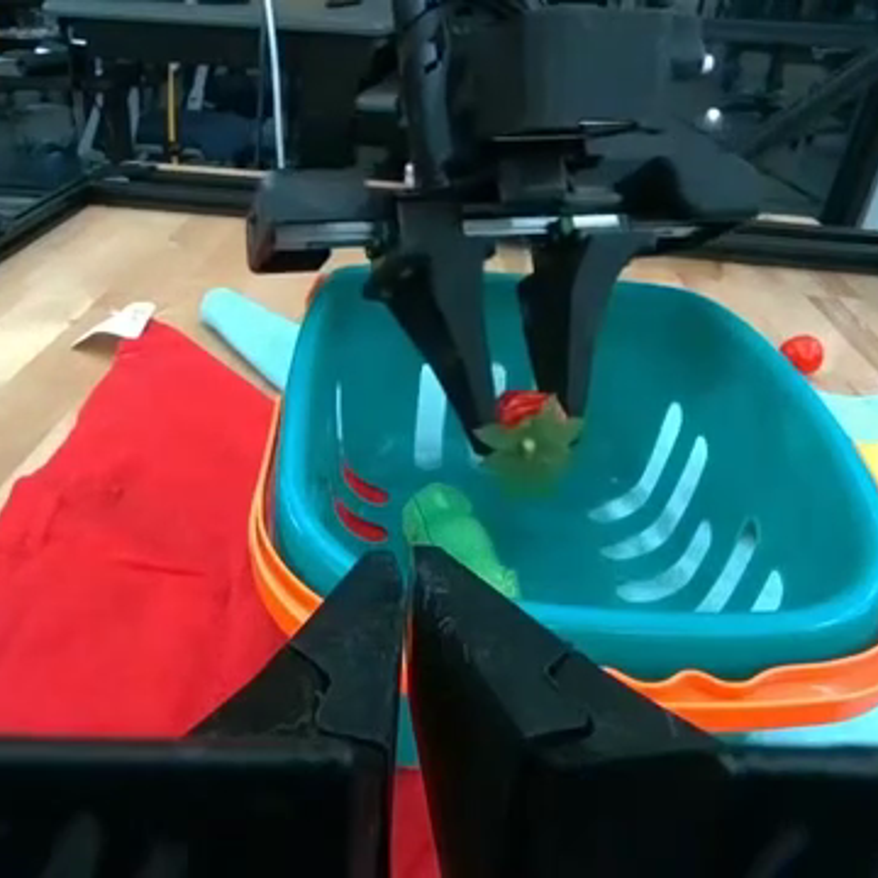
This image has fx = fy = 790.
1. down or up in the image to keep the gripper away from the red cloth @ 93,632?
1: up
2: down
1
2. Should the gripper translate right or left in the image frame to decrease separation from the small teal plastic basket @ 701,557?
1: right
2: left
1
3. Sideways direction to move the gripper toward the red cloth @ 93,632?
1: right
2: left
2
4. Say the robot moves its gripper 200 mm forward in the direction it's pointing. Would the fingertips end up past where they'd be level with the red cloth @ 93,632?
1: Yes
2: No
1
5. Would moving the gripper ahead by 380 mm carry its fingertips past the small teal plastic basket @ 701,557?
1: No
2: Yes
2
